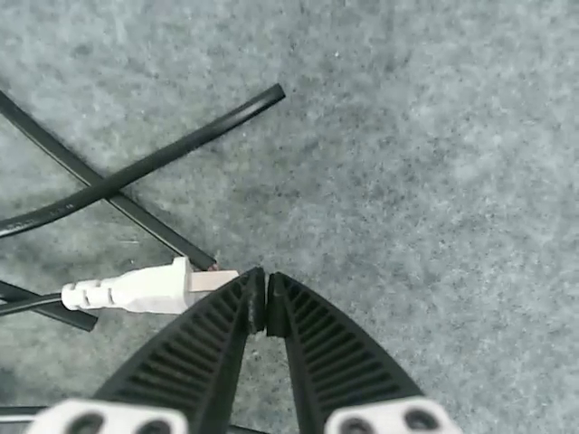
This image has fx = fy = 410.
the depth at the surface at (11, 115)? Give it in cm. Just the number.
13.6
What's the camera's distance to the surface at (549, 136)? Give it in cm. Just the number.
14.7
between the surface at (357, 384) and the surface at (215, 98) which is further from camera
surface at (215, 98)
